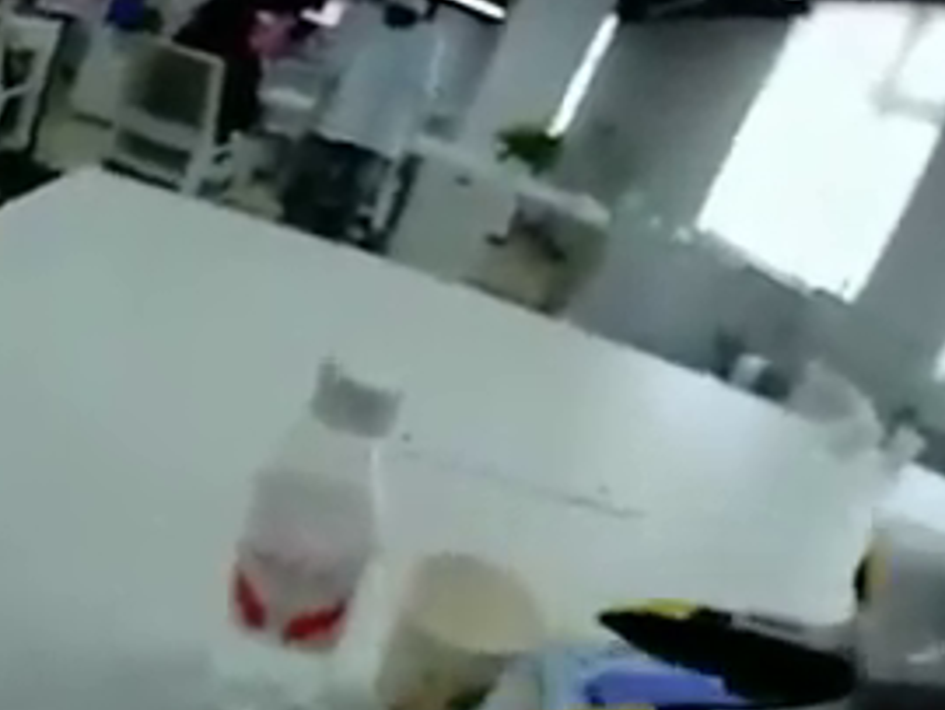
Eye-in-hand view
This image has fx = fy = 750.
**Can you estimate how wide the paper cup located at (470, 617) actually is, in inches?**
Maybe 2.1 in.

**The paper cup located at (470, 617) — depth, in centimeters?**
The depth is 33.1 cm.

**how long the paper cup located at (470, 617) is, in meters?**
My estimate is 0.093 m.

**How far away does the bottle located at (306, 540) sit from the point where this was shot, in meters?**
The bottle located at (306, 540) sits about 0.268 m away.

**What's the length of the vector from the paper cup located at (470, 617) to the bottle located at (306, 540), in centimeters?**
They're about 9.5 cm apart.

